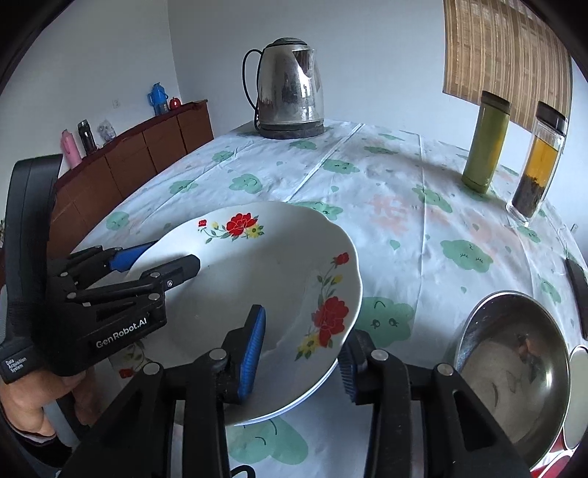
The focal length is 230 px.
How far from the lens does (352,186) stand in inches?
11.66

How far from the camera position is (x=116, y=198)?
135.6cm

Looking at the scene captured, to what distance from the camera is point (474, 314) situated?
9.8cm

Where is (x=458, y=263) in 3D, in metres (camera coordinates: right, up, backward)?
(0.171, -0.011, -0.194)

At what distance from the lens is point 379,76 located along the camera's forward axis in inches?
44.45

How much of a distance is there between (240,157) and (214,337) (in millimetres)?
356

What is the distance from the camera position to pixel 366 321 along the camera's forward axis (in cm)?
16.2

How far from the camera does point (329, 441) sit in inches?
4.08

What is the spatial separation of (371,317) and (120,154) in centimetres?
198.2

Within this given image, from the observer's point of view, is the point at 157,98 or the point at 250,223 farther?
the point at 157,98

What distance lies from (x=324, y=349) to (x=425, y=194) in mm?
285

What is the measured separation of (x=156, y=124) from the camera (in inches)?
56.56

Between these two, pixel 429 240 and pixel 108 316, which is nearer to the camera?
pixel 108 316

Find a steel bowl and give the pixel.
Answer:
[515, 375]

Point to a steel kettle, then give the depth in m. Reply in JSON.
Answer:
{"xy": [290, 88], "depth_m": 0.395}

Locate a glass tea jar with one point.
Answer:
(538, 162)

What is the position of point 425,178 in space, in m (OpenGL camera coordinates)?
(0.214, 0.125, -0.317)

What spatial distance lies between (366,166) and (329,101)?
4.840 feet

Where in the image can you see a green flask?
(485, 143)

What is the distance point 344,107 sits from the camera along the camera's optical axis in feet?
4.603
